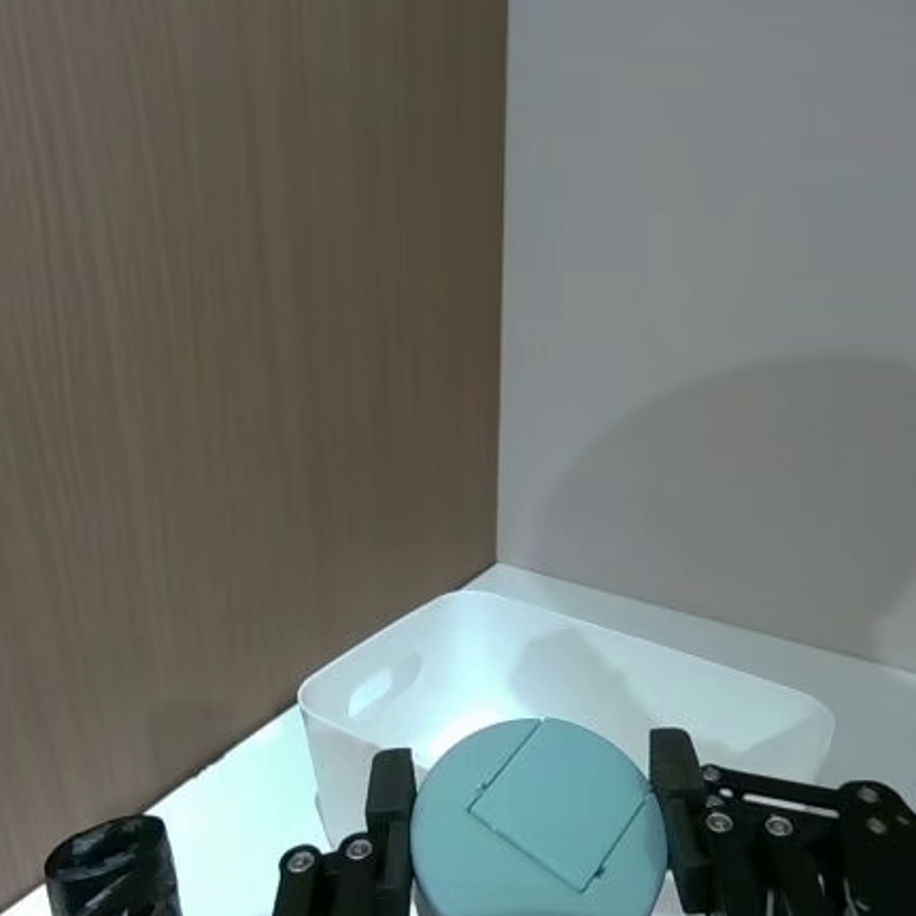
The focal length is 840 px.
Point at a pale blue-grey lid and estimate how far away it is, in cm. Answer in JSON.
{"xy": [534, 823], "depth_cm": 16.5}
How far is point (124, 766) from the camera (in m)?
0.568
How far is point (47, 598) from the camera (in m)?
0.493
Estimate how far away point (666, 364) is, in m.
0.788
